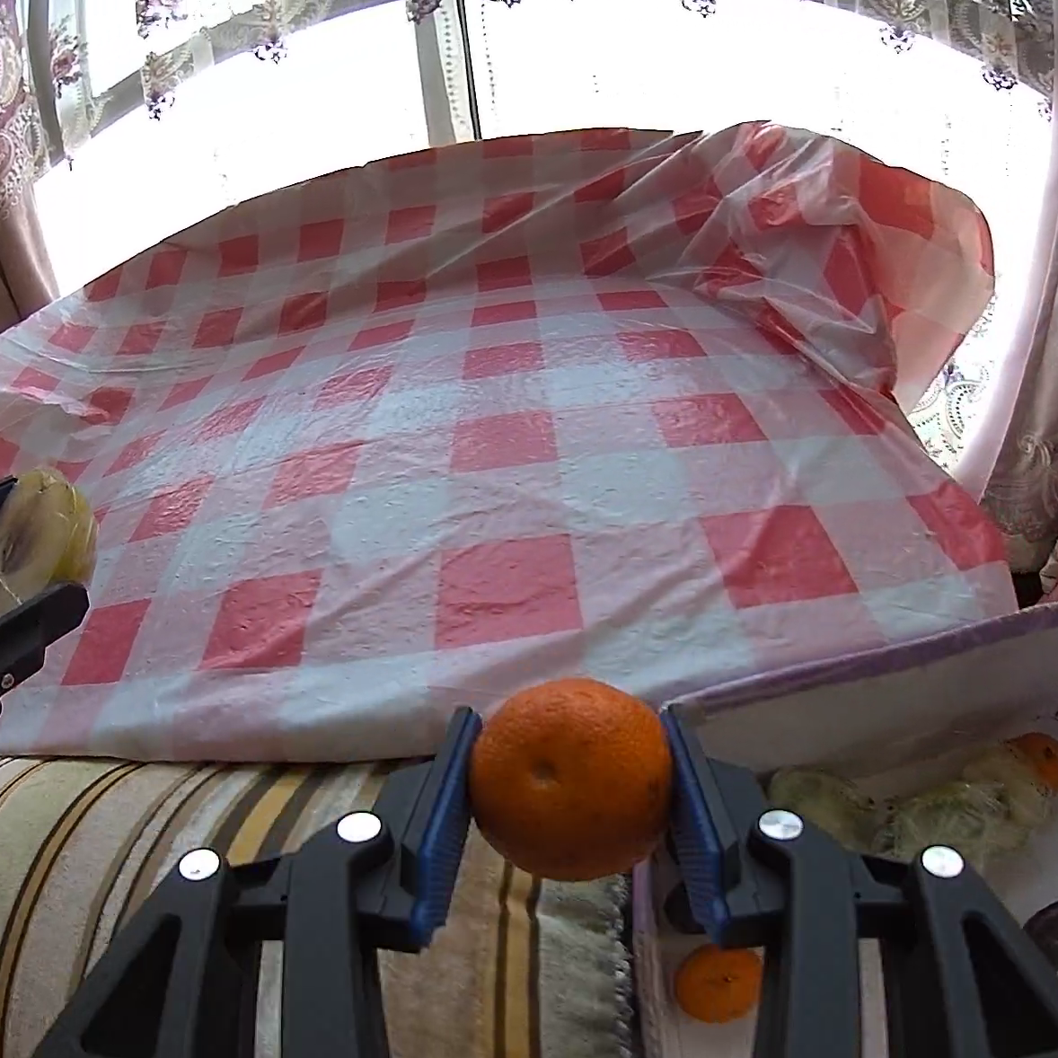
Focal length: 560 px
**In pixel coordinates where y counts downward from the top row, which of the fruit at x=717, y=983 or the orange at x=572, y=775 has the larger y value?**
the fruit

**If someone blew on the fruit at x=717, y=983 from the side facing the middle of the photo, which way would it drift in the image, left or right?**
right

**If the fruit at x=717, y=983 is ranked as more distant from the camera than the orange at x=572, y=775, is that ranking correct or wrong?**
correct

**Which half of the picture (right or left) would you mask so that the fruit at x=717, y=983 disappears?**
right

